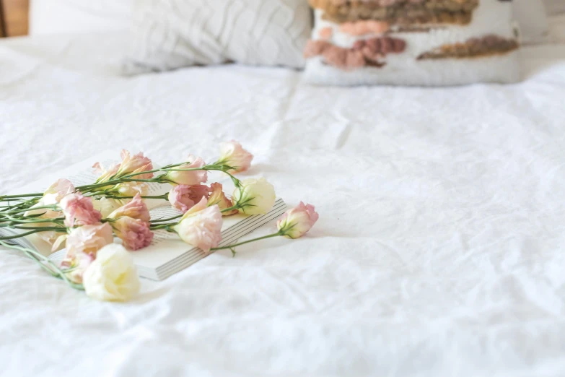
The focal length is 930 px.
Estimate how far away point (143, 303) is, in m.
0.940
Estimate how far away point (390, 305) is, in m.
0.920
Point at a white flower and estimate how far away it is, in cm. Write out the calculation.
Location: (112, 275)
Opposite edges: (103, 300), (121, 245)
Size in the image = √((121 - 103)² + (300 - 245)²) = 58 px
Actual size ≈ 5.7 cm
Depth = focal length · actual size / size in the image = 930 · 5.7 / 58 = 91.4 cm
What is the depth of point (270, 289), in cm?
95.3
